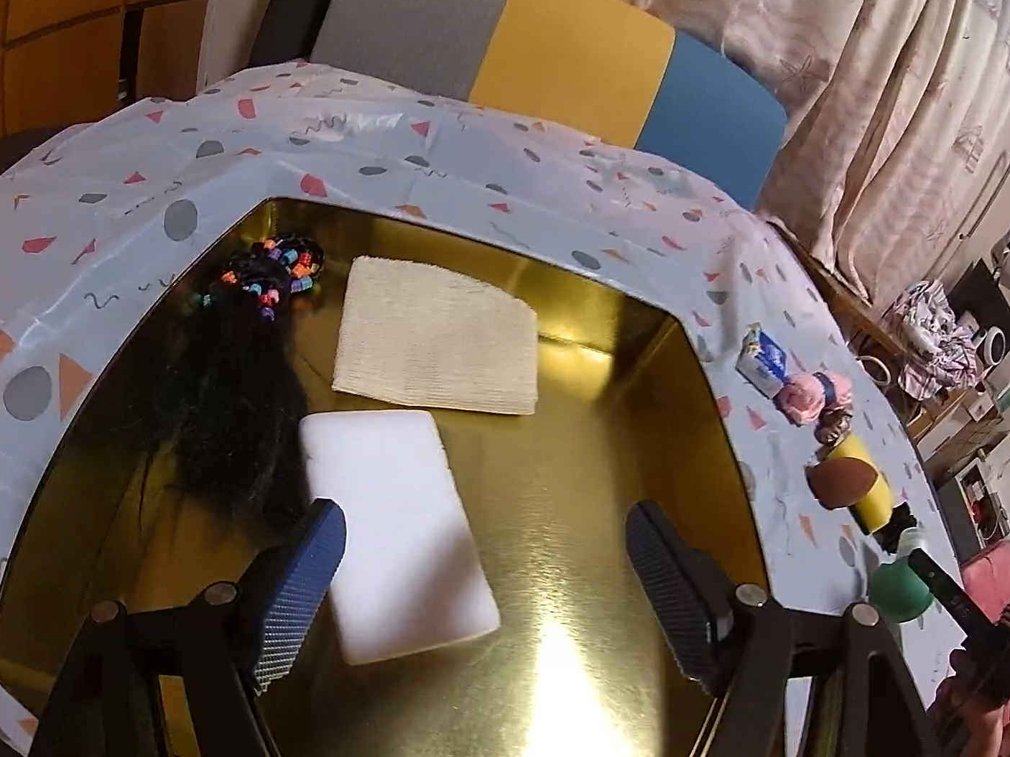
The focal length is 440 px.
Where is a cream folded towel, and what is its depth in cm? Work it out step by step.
Location: (438, 341)
Opposite edges: (341, 324), (537, 352)
Size in pixels = sqrt((537 - 341)^2 + (352 - 324)^2) = 198 px
Actual size: about 10.3 cm
Distance = focal length * actual size / size in pixels = 440 * 10.3 / 198 = 22.9 cm
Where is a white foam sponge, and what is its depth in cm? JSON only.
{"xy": [402, 528], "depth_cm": 15.2}
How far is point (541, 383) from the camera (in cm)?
26.0
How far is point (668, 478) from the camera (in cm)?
23.7
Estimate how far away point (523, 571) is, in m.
0.180
